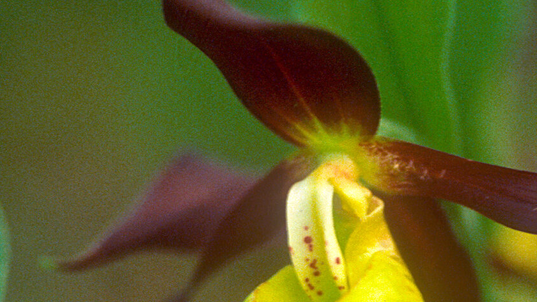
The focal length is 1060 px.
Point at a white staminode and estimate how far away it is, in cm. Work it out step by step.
Location: (318, 230)
Opposite edges: (315, 301), (325, 161)
Size in pixels = √((325 - 315)² + (301 - 161)²) = 140 px
True size ≈ 1.5 cm
Distance = focal length · true size / size in pixels = 1060 · 1.5 / 140 = 11.4 cm
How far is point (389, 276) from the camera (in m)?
0.11
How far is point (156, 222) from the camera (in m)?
0.13
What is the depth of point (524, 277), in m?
0.14
